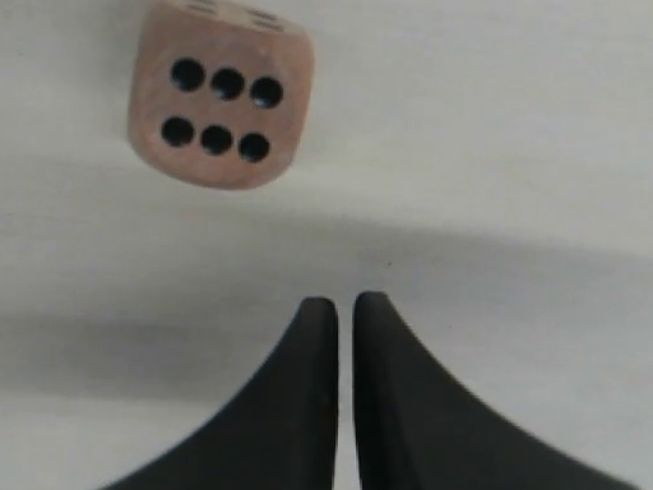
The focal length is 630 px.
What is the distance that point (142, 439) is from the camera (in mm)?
163

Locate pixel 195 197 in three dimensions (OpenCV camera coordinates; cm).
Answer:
(-2.9, -1.0, 13.7)

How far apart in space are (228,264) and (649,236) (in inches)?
4.16

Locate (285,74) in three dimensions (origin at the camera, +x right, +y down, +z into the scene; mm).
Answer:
(-7, -28, 103)

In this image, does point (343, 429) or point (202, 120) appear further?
point (343, 429)

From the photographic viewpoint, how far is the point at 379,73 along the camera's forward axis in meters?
0.13

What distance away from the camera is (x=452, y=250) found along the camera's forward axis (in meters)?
0.15

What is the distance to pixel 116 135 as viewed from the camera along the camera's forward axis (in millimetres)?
128

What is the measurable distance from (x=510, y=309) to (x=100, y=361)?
0.334 feet

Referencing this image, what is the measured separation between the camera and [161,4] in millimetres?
102

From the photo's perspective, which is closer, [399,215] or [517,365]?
[399,215]

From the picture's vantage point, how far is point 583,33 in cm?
13.5

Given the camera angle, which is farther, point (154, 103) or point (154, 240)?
point (154, 240)

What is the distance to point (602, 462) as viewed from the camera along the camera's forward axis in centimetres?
19.4

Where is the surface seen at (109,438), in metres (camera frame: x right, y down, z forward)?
(-0.054, 0.048, 0.161)

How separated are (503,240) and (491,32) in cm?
5.0

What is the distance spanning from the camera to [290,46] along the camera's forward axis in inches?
4.07

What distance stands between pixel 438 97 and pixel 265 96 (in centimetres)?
4.6

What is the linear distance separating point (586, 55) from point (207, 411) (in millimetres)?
123

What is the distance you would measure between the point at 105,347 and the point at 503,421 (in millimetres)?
104

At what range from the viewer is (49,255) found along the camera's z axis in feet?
0.45

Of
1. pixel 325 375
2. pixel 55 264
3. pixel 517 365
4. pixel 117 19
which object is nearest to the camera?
pixel 325 375

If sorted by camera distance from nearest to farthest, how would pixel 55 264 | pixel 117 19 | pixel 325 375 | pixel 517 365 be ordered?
1. pixel 325 375
2. pixel 117 19
3. pixel 55 264
4. pixel 517 365
